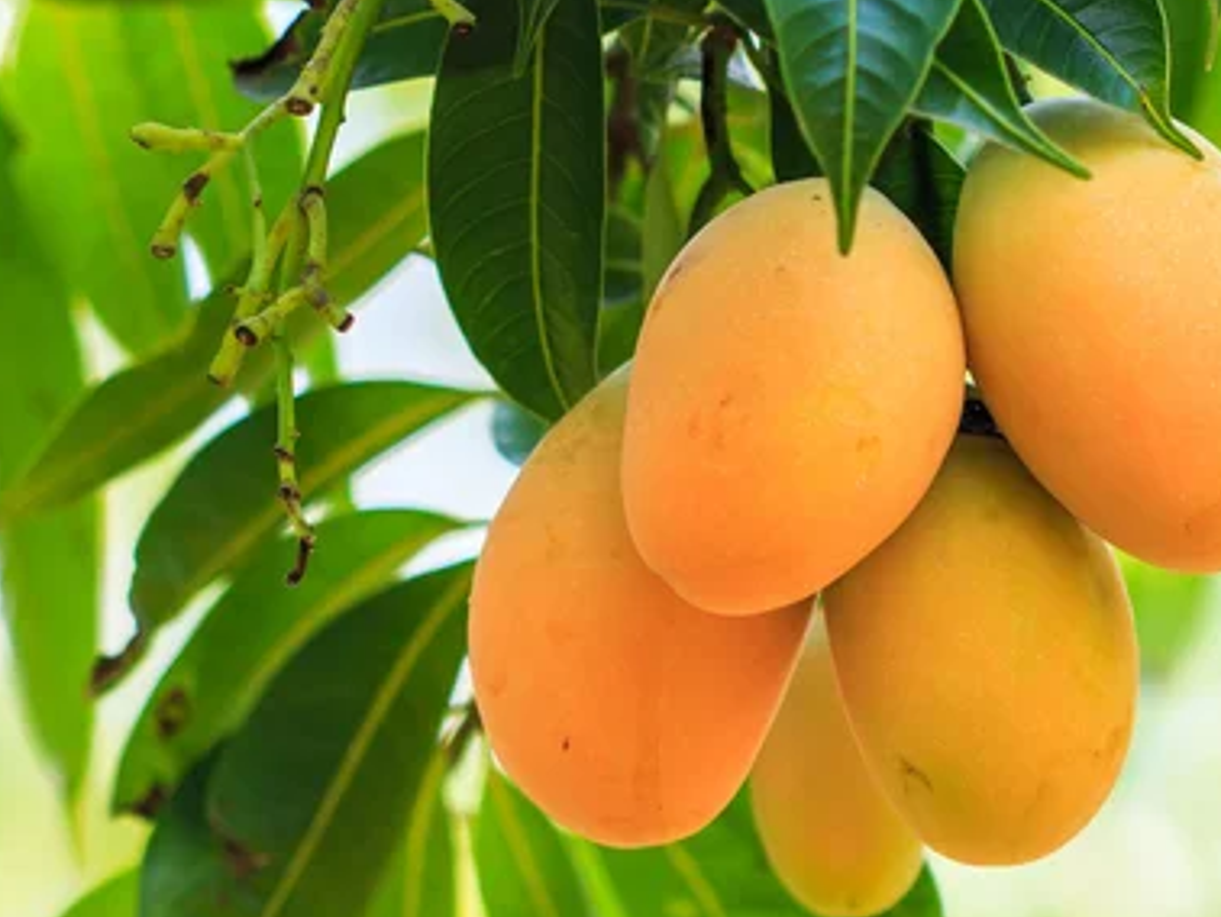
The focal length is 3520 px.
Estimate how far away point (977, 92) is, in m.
0.510
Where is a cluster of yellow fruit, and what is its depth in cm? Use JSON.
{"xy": [899, 515], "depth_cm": 52.9}
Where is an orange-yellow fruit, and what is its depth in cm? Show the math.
Pixel: (612, 653)
Opposite edges: (534, 453), (683, 834)
Span in the image = √((683 − 534)² + (834 − 453)²) = 409 px
Physical span ≈ 6.5 cm
Depth = focal length × physical span ÷ span in the image = 3520 × 6.5 ÷ 409 = 55.9 cm
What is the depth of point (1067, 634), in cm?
54.4
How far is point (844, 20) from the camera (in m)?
0.459
